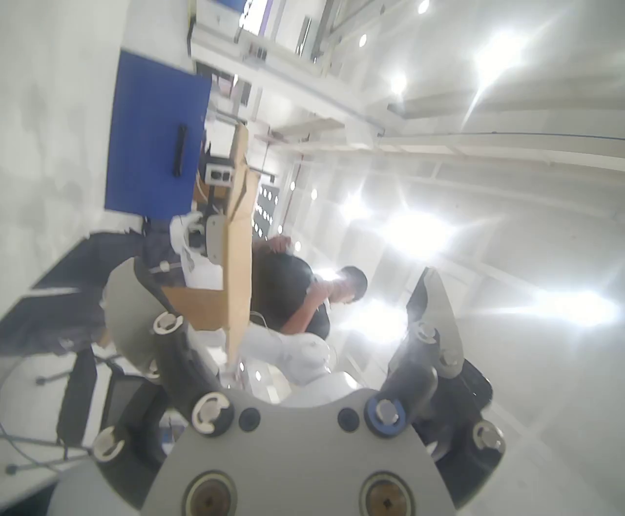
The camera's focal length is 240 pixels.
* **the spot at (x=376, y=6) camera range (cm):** 418
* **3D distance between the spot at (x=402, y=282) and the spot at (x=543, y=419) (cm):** 346
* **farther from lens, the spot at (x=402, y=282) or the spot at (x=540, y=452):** spot at (x=402, y=282)
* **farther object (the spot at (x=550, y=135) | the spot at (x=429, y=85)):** spot at (x=429, y=85)
